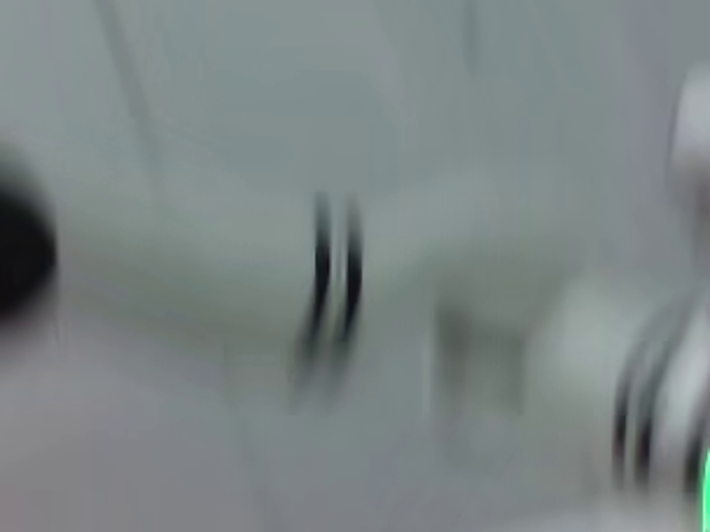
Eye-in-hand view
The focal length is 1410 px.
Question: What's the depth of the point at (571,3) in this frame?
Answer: 0.86 m

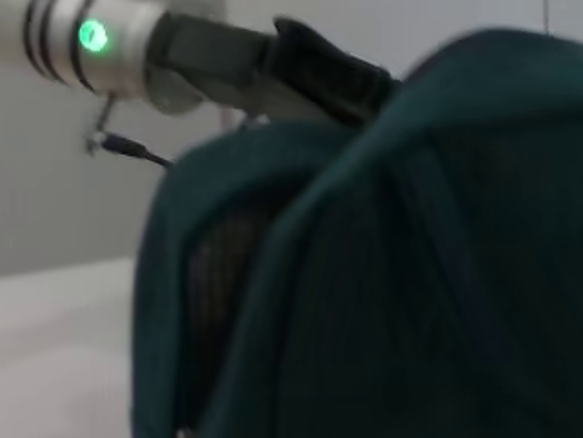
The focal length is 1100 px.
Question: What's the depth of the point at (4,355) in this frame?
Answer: 0.71 m

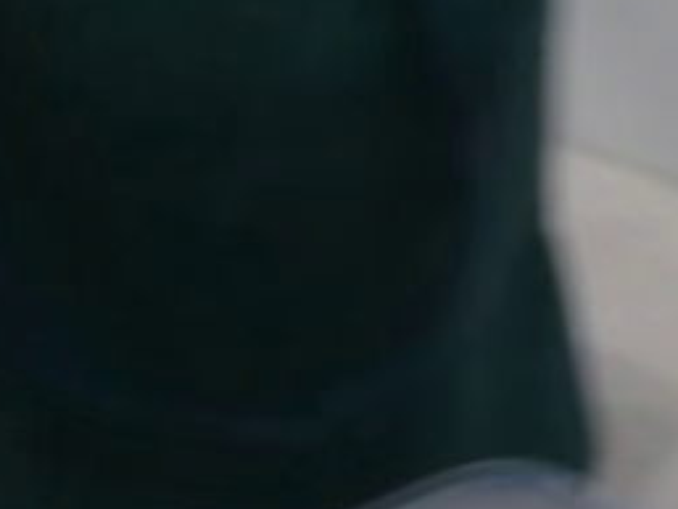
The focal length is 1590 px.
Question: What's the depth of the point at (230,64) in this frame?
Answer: 0.31 m

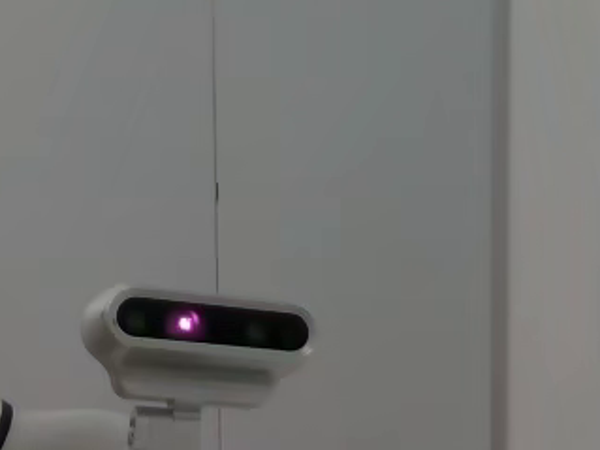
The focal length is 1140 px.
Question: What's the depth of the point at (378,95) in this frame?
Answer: 1.31 m

